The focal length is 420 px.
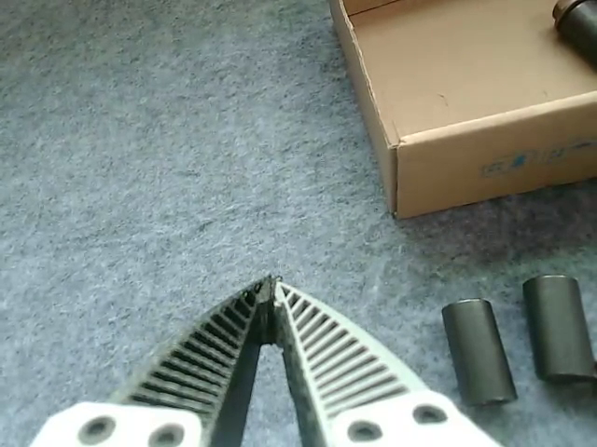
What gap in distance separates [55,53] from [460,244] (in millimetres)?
320

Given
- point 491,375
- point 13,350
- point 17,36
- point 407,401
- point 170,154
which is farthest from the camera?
point 17,36

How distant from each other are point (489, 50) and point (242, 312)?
0.195m

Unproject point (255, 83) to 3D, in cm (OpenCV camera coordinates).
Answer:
(-2.6, -8.5, 25.4)

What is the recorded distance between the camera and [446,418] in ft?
0.247

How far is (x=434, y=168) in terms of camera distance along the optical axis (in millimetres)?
156

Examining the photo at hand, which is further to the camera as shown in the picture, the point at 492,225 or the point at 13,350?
the point at 13,350

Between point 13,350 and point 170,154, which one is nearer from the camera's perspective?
point 13,350

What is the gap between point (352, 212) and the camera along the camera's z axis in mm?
197

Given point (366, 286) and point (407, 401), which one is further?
point (366, 286)

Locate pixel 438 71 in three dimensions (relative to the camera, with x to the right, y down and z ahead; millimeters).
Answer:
(74, -80, 223)

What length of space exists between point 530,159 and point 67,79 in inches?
11.71

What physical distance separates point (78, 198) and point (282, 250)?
0.129 metres

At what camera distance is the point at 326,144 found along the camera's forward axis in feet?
0.720

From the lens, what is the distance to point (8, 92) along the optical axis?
1.011ft

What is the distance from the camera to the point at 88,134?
0.266 metres

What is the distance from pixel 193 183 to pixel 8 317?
114mm

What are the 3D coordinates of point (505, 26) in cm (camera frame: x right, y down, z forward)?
(11.1, -10.6, 22.7)

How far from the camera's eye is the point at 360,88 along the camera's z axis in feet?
0.637

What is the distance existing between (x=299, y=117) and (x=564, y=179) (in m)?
0.130

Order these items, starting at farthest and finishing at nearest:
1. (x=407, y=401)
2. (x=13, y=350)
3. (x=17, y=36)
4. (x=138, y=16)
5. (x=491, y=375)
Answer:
1. (x=17, y=36)
2. (x=138, y=16)
3. (x=13, y=350)
4. (x=491, y=375)
5. (x=407, y=401)

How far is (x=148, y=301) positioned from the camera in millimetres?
199

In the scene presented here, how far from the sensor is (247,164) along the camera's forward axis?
22.5 centimetres
